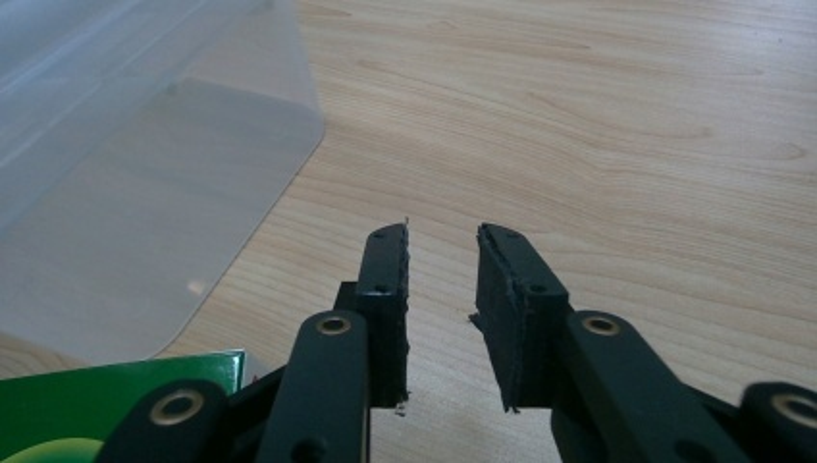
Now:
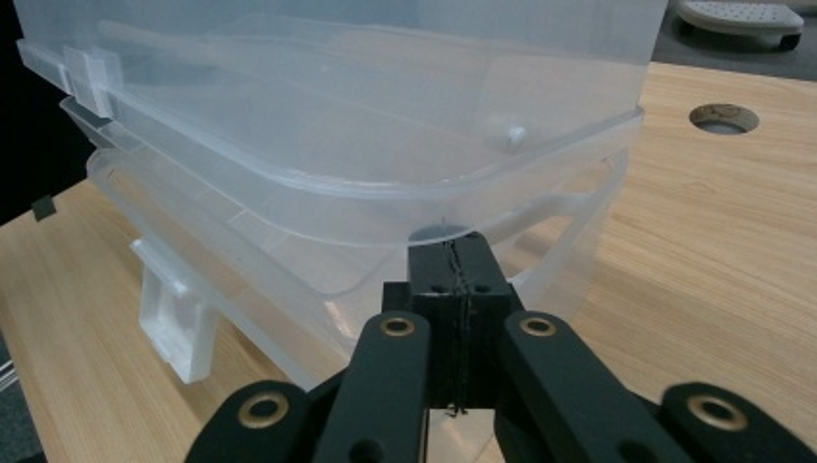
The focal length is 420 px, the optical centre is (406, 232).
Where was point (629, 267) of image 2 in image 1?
[367, 107]
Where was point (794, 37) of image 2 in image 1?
out of view
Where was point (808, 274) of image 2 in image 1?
[521, 87]
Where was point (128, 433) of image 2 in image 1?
out of view
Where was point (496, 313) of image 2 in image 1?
on the gripper
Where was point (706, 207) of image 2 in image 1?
[446, 42]
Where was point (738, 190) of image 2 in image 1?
[476, 23]
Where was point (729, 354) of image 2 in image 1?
[447, 166]
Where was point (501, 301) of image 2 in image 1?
on the gripper
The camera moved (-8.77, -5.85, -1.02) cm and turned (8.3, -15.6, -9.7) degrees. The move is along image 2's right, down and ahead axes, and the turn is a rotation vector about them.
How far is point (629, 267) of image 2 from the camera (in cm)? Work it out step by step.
Same point in image 1: (367, 107)
Lens distortion: small
Corrected for the turn = (367, 107) rotated by (-8.3, 15.6, 9.7) degrees = (498, 174)
Parallax in x = 498 − 629 = -131 px
Pixels from centre = 498 − 406 = 92 px
Depth = (focal length × move right − pixels from centre × move ahead) / parallax = (420 × (-8.77) − 92 × (-1.02)) / (-131) = (-3683.4 − (-93.84)) / (-131) = -3589.56 / (-131) = 27.4 cm
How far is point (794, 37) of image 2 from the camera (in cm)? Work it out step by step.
Same point in image 1: out of view, so can't triangulate
Depth ≈ 142.2 cm
